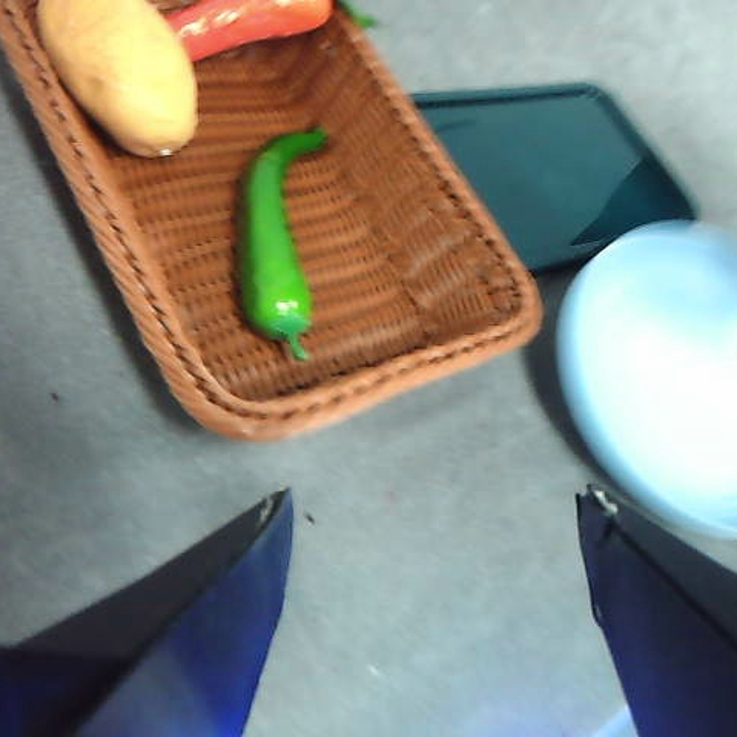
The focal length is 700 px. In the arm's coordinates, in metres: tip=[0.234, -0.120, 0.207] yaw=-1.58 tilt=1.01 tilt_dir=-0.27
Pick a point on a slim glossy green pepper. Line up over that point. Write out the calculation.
Slim glossy green pepper: at (269, 246)
Going straight down, the gripper lands at: (259, 693)
Offset right in the picture ≈ -0.030 m
Offset up in the picture ≈ 0.191 m
Picture right, in the arm's axes = (cos(yaw), sin(yaw)) = (cos(-1.58), sin(-1.58)) = (-0.009, -1.000)
Picture up, in the arm's axes = (-sin(yaw), cos(yaw)) = (1.000, -0.009)
Move = offset right · picture right + offset up · picture up = -0.030 · (-0.009, -1.000) + 0.191 · (1.000, -0.009) = (0.191, 0.028) m
New position = tip + move = (0.234, -0.120) + (0.191, 0.028) = (0.425, -0.092) m
Distance to move = √(0.191² + 0.028²) = 0.193 m
Lined up before moving (within 0.02 m)? 0.193 ≥ 0.02, so no
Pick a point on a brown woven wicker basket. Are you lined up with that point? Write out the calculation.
Brown woven wicker basket: at (442, 231)
Going straight down, the gripper lands at: (259, 693)
Offset right in the picture ≈ 0.061 m
Offset up in the picture ≈ 0.232 m
Picture right, in the arm's axes = (cos(yaw), sin(yaw)) = (cos(-1.58), sin(-1.58)) = (-0.009, -1.000)
Picture up, in the arm's axes = (-sin(yaw), cos(yaw)) = (1.000, -0.009)
Move = offset right · picture right + offset up · picture up = 0.061 · (-0.009, -1.000) + 0.232 · (1.000, -0.009) = (0.231, -0.063) m
New position = tip + move = (0.234, -0.120) + (0.231, -0.063) = (0.465, -0.183) m
Distance to move = √(0.231² + (-0.063)²) = 0.239 m
Lined up (within 0.02 m)? 0.239 ≥ 0.02, so no
